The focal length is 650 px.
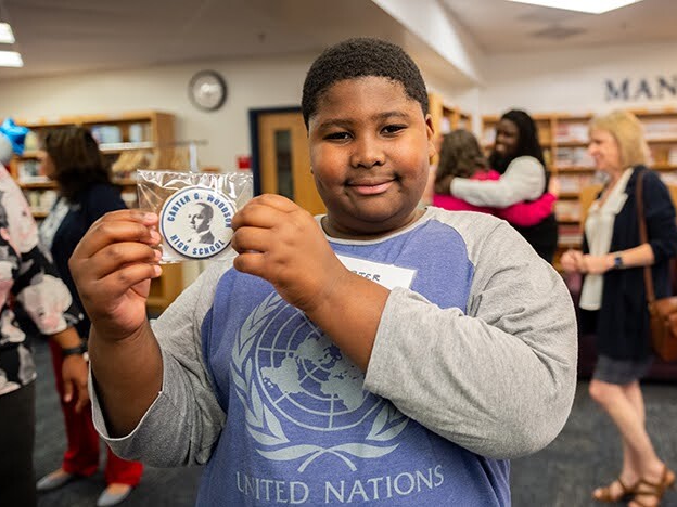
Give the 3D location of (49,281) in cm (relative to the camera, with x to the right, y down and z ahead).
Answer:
(-79, 8, 180)

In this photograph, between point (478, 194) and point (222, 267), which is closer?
point (222, 267)

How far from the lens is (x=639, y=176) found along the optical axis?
8.45 ft

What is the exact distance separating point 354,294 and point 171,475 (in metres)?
2.83

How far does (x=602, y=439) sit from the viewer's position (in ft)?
11.2

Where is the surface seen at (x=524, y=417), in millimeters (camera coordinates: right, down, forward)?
(193, 170, 677)

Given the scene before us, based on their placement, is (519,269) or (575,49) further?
(575,49)

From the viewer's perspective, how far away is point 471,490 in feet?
2.51

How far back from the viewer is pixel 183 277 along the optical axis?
24.9 feet

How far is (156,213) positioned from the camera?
0.75 m

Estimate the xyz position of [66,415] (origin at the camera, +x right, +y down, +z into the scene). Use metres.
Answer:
(-1.27, 0.76, 3.06)

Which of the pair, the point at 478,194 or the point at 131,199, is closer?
the point at 478,194

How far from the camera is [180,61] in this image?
7896mm

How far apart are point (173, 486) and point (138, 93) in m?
6.24

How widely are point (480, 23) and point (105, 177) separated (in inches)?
217

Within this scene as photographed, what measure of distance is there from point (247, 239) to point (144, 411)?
1.00 feet

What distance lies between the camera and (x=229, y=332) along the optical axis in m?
0.83

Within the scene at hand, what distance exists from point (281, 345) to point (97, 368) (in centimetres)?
21

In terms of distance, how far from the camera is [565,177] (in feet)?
29.2

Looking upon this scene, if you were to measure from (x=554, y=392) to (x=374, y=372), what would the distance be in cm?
21

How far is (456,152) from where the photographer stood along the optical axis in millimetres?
3233

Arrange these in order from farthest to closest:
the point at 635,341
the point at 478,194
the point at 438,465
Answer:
the point at 478,194 → the point at 635,341 → the point at 438,465

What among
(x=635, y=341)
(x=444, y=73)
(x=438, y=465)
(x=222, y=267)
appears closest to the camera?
(x=438, y=465)
